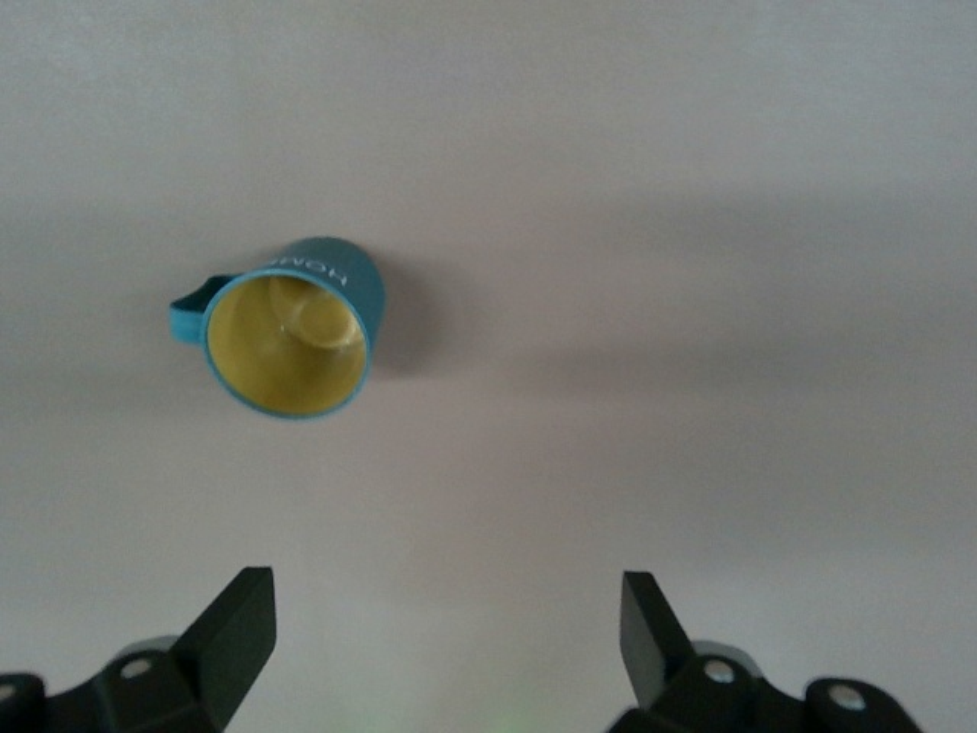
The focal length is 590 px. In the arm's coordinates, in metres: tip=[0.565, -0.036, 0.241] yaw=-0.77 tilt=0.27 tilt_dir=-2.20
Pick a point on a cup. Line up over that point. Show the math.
Cup: pixel (283, 329)
Where the gripper would land: (457, 320)
Error right in the picture: about -0.114 m
Error up in the picture: about -0.003 m
Picture right, in the arm's axes = (cos(yaw), sin(yaw)) = (cos(-0.77), sin(-0.77)) = (0.718, -0.696)
Picture up, in the arm's axes = (-sin(yaw), cos(yaw)) = (0.696, 0.718)
Move = error right * picture right + error up * picture up = -0.114 * (0.718, -0.696) + (-0.003) * (0.696, 0.718) = (-0.084, 0.077) m
New position = tip + move = (0.565, -0.036) + (-0.084, 0.077) = (0.481, 0.041) m
Distance to move = sqrt((-0.084)^2 + 0.077^2) = 0.114 m
Lined up to begin with (within 0.02 m)? 0.114 >= 0.02, so no
